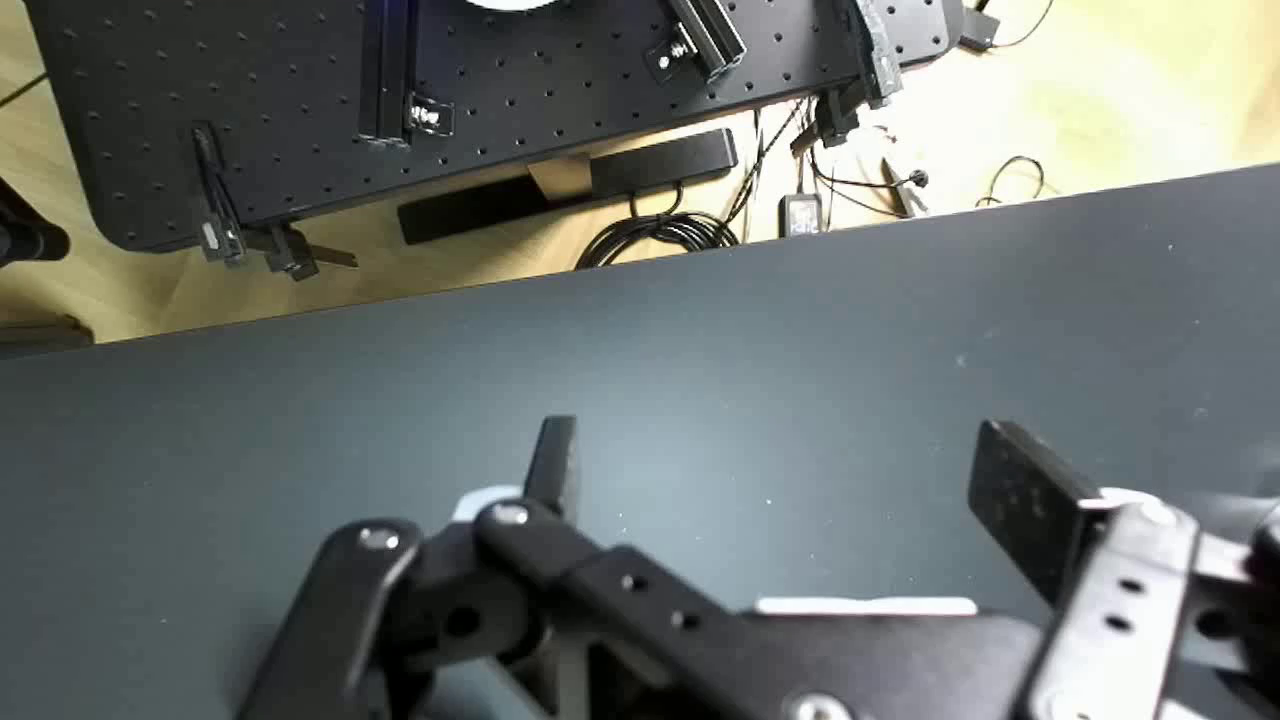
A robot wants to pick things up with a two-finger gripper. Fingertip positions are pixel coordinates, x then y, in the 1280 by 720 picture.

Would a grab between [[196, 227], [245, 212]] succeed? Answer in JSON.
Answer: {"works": true}

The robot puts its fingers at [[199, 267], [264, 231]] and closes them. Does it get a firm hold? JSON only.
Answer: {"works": true}

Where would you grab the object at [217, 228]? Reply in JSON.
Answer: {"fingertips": [[192, 234], [247, 205]]}

